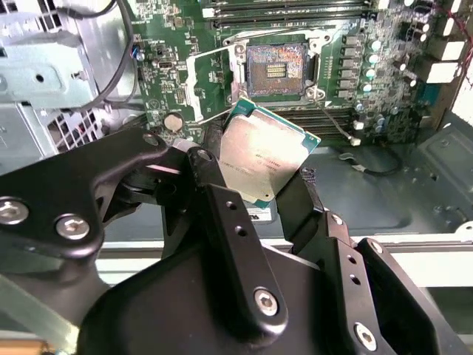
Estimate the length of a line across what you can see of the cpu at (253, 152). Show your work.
Physical span ≈ 4.2 cm
Opposite edges: (222, 135), (293, 174)
Span in the image = √((293 - 222)² + (174 - 135)²) = 81 px
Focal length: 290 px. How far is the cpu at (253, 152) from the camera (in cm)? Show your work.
Distance from the camera = focal length · physical span / span in the image = 290 · 4.2 / 81 = 15.0 cm
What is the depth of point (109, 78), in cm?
31.6
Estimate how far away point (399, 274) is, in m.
0.101
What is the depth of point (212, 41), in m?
0.279
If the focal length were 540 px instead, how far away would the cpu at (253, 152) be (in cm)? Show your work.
Distance from the camera = focal length · physical span / span in the image = 540 · 4.2 / 81 = 28.0 cm
